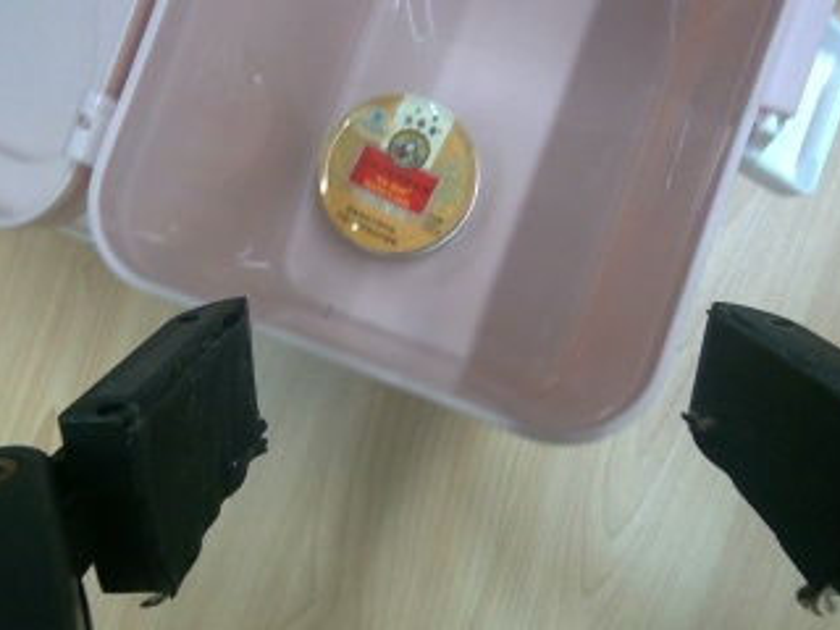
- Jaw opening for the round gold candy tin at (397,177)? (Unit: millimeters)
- 71 mm.
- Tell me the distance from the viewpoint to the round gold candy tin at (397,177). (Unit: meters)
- 0.260 m.
